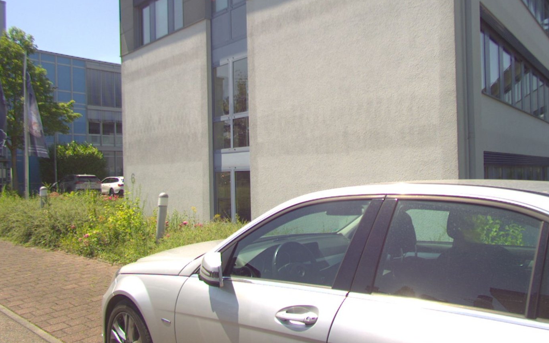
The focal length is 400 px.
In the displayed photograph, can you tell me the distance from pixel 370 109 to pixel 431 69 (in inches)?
59.0

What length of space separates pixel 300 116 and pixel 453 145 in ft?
12.5

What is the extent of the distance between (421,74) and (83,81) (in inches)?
1398

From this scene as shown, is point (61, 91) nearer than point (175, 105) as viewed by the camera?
No

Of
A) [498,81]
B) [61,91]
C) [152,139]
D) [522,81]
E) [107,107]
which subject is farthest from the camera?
[107,107]

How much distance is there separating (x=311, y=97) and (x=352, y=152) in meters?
1.75

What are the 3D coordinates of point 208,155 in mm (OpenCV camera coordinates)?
(-2040, -495, 12545)

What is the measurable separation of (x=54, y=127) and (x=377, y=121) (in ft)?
76.6

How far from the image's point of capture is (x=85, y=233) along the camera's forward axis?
796cm

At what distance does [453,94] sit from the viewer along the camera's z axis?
727 cm

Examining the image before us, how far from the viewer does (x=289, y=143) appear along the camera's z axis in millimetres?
10125

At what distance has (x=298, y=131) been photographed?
32.5 ft

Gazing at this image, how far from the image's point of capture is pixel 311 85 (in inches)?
380

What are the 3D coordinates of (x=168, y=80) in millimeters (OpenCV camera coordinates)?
(-3650, -3073, 14003)

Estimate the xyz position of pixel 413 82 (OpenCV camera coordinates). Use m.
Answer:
(2.78, -1.72, 7.82)

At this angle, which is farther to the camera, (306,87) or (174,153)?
(174,153)

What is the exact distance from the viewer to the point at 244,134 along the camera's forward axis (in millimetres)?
12620

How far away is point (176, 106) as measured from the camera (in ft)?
44.9

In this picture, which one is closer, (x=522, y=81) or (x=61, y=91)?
(x=522, y=81)

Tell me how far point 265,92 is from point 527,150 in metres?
7.71

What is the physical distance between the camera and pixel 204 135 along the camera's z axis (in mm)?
12648

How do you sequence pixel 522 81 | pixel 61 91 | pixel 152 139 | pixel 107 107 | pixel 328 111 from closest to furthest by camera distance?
pixel 328 111 → pixel 522 81 → pixel 152 139 → pixel 61 91 → pixel 107 107

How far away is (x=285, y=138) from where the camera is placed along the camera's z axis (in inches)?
402
